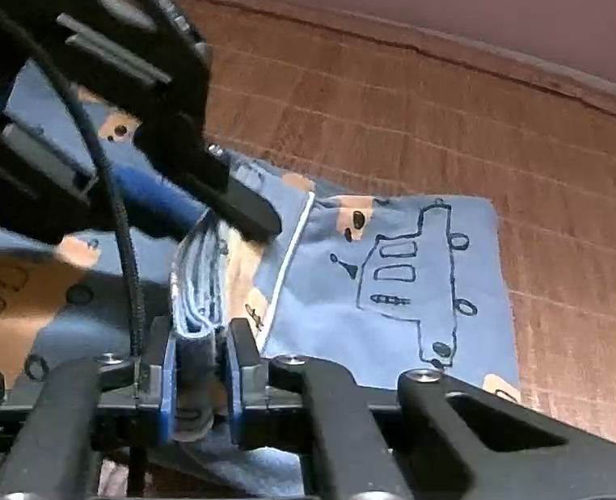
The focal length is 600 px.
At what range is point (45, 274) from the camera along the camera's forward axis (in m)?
0.21

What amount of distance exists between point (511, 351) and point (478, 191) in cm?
12.9

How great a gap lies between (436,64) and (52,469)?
1.643 feet

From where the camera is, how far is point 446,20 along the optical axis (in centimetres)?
58.8

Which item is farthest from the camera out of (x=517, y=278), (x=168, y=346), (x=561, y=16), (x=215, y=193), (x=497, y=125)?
(x=561, y=16)

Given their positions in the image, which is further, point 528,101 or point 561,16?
point 561,16

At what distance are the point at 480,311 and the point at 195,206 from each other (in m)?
0.13

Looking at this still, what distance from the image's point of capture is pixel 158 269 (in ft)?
0.76

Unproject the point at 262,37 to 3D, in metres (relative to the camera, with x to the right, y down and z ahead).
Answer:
(-0.034, -0.173, 0.474)

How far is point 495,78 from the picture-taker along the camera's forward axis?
20.12 inches

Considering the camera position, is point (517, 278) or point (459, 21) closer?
point (517, 278)

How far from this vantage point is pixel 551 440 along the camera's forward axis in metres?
0.08

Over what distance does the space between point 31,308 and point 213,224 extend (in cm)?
7.3

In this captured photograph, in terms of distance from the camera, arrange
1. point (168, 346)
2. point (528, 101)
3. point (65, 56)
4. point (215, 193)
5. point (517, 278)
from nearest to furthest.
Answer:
point (168, 346) < point (65, 56) < point (215, 193) < point (517, 278) < point (528, 101)

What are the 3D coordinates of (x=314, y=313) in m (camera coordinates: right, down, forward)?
(0.003, 0.025, 0.240)

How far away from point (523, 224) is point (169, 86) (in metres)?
0.24

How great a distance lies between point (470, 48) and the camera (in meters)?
0.55

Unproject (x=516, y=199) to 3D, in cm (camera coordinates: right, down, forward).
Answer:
(12.8, -2.8, 35.5)

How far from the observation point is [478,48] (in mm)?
579

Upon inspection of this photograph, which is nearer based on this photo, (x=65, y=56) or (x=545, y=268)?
(x=65, y=56)

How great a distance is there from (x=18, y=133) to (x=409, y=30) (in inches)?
17.87

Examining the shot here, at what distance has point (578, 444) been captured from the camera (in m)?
0.07

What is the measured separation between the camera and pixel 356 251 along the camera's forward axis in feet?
0.89
